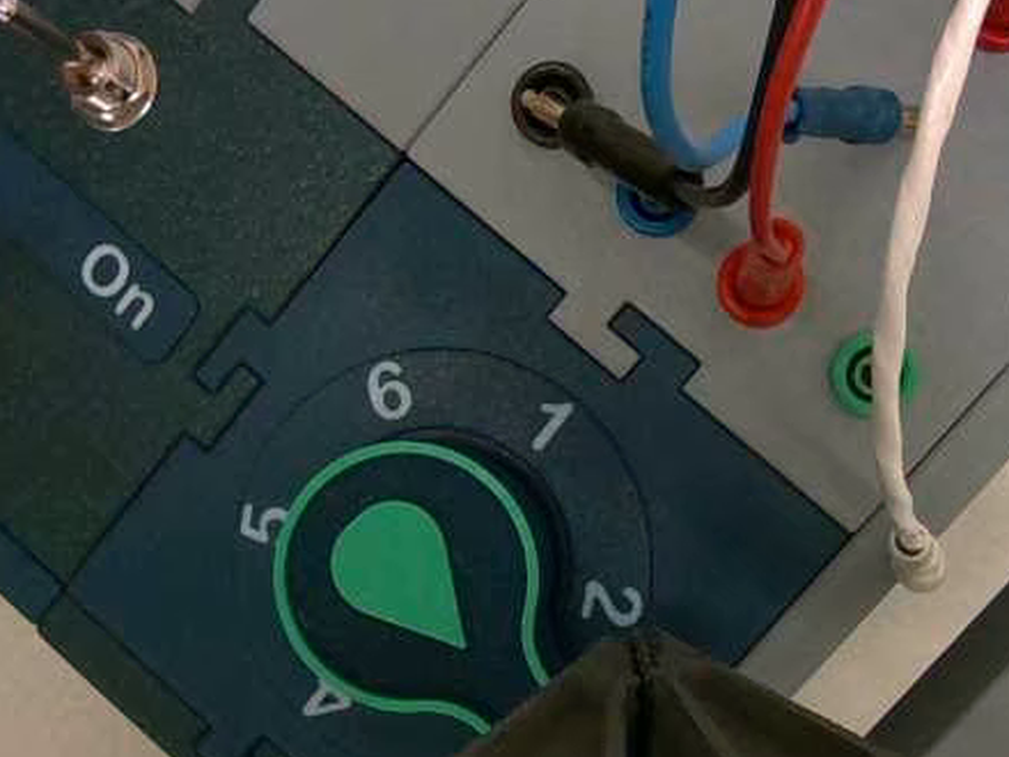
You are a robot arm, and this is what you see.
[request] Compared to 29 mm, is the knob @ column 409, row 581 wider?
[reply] Yes.
